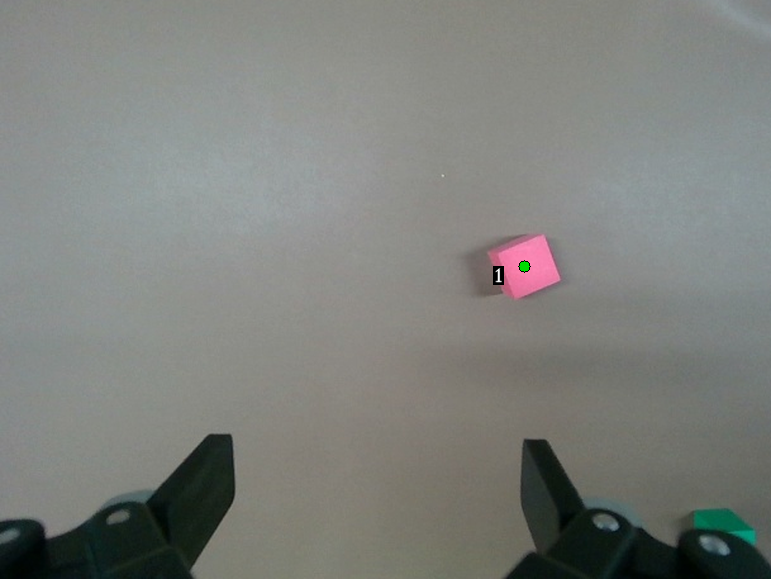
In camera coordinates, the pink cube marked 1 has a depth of 576 mm.
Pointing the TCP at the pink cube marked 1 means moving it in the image up.
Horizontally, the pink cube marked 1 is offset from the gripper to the right.
